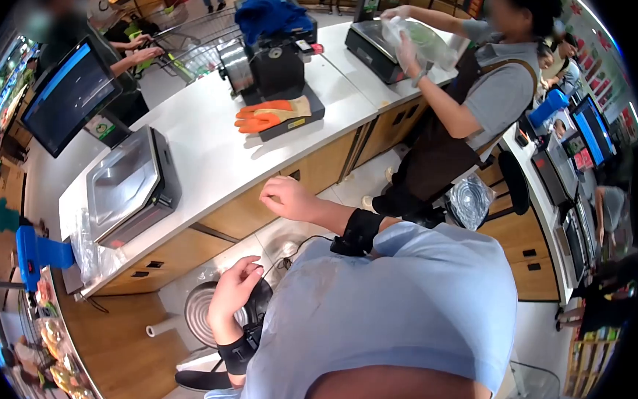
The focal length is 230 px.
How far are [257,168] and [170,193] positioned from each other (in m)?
0.31

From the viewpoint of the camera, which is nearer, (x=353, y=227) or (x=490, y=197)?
(x=353, y=227)

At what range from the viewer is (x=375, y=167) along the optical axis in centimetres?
164.0

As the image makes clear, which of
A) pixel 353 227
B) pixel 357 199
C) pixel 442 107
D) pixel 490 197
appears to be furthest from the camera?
pixel 357 199

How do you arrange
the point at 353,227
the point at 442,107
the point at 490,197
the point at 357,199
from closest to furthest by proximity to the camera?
1. the point at 353,227
2. the point at 442,107
3. the point at 490,197
4. the point at 357,199

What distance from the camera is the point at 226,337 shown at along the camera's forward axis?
0.34 metres

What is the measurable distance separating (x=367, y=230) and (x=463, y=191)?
94.5cm

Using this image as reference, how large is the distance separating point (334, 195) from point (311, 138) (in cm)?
82.4

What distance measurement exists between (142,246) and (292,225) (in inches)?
40.07

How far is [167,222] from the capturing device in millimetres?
667

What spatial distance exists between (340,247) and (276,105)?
0.51 m

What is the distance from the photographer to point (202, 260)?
1.32m

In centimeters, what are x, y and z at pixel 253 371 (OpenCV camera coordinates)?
(-8.6, 23.9, 23.7)

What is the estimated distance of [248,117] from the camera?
68.2 cm

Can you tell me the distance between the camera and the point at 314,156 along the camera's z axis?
91.3 centimetres

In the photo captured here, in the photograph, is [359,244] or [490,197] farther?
[490,197]

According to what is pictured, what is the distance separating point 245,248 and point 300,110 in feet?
3.34

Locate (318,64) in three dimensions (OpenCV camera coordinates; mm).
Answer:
(7, -589, 866)

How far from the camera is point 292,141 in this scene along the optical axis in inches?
30.09

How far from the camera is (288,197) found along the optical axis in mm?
439

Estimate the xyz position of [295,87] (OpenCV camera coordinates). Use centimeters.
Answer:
(-8.2, -41.9, 77.5)

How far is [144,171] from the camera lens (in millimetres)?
531
